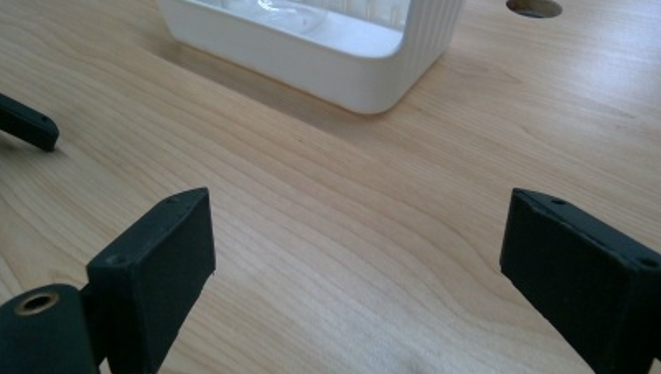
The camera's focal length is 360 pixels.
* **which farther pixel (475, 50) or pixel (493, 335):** Pixel (475, 50).
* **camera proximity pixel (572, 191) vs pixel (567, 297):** Pixel (567, 297).
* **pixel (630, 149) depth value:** 8.6 inches.
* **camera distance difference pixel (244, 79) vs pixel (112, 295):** 8.3 inches.
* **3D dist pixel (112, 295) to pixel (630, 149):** 10.8 inches.
